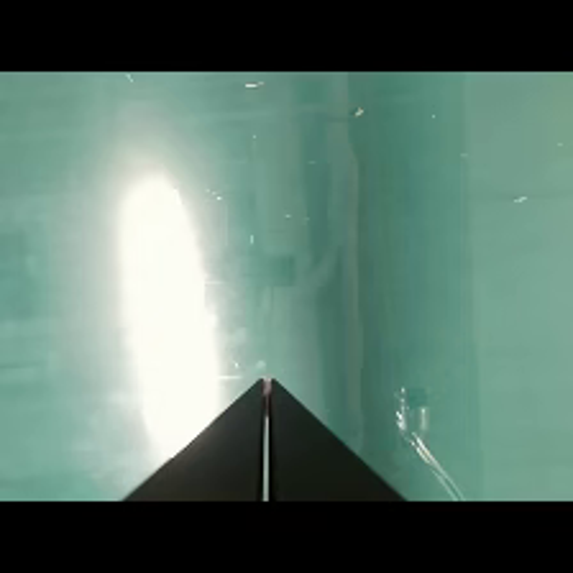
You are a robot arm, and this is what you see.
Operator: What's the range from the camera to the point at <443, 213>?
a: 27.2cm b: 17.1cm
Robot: a
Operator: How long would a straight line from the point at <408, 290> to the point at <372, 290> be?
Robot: 1.6cm
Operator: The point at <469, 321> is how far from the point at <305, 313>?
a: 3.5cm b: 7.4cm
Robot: b
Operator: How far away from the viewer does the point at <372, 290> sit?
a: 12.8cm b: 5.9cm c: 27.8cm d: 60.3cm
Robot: c
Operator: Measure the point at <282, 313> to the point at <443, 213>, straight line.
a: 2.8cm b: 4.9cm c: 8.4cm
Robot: c
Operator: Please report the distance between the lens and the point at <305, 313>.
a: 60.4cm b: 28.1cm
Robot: b
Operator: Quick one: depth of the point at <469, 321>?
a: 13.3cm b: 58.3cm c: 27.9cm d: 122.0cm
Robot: c
